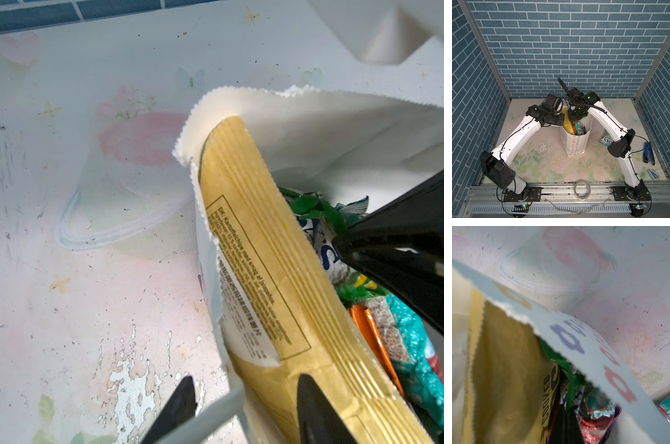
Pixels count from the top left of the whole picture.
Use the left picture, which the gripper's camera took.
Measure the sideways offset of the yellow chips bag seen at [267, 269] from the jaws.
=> right: 1 centimeter
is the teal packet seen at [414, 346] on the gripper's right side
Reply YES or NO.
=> YES
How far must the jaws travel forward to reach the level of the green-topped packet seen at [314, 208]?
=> 10 centimeters
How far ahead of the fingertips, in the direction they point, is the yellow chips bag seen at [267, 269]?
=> 3 centimeters
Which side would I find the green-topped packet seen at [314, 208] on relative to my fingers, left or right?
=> right
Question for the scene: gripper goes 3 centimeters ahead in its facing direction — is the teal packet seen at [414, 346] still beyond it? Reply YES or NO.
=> YES
